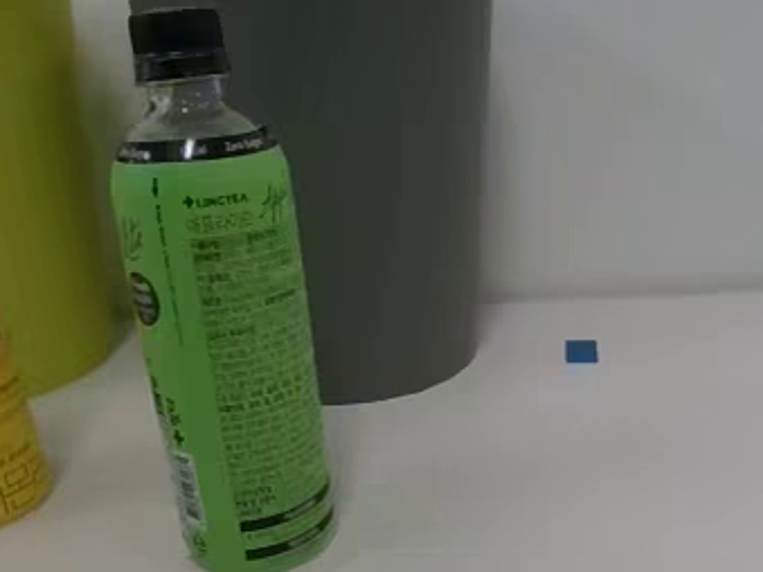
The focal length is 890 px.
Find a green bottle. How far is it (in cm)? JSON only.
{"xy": [205, 217], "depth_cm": 29.1}
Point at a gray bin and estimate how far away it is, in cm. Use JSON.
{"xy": [376, 91], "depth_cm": 42.1}
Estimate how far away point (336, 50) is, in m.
0.407
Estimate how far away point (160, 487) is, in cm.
42.8
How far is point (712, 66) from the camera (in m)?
0.574
